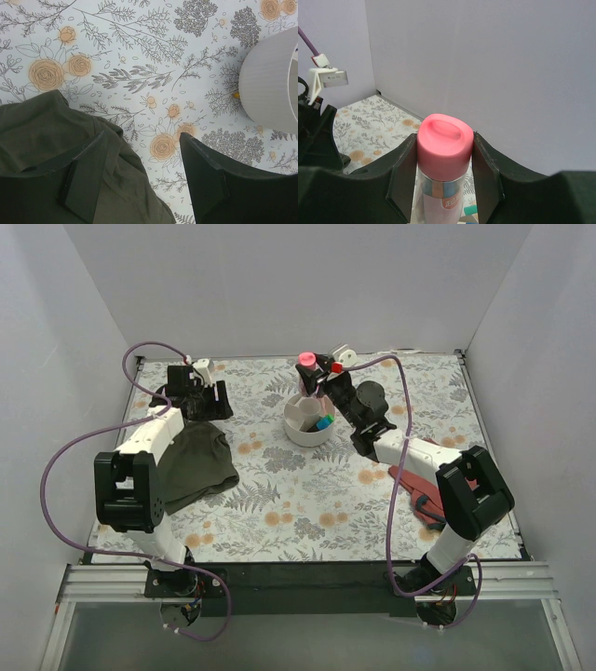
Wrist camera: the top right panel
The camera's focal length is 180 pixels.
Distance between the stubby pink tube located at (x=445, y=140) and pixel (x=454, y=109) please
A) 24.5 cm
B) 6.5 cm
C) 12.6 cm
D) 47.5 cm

D)

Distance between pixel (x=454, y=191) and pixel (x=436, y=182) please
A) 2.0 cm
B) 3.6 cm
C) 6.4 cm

A)

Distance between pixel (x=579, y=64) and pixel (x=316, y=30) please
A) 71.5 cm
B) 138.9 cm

A)

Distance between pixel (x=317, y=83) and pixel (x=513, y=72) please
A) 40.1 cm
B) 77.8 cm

A)

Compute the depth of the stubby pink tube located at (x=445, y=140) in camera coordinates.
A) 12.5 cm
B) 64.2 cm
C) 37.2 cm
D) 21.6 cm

A)

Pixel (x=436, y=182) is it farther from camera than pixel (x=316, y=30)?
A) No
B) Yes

A)

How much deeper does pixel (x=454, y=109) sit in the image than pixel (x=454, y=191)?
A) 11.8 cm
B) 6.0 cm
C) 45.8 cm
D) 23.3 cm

C)

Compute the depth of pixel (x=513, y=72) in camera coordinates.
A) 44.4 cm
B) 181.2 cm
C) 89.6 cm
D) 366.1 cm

A)

